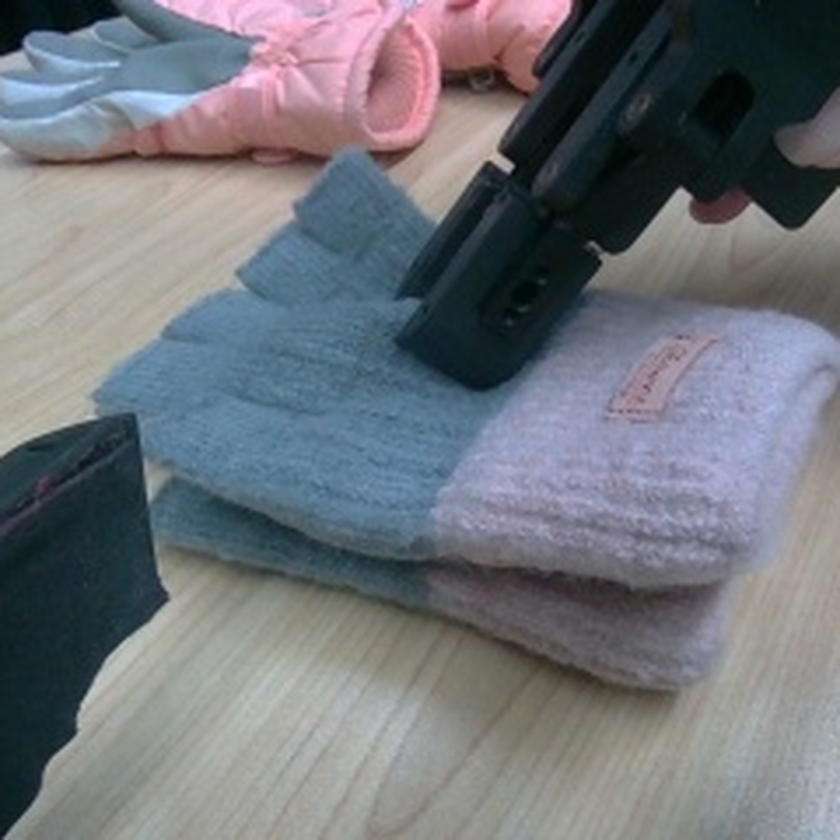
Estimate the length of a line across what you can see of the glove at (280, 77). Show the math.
Physical size ≈ 19.7 cm
Endpoints: (1, 82), (438, 75)
Size in pixels = √((438 - 1)² + (82 - 75)²) = 437 px
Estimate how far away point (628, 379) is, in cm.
13.0
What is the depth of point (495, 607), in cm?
13.9
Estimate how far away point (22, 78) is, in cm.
33.8
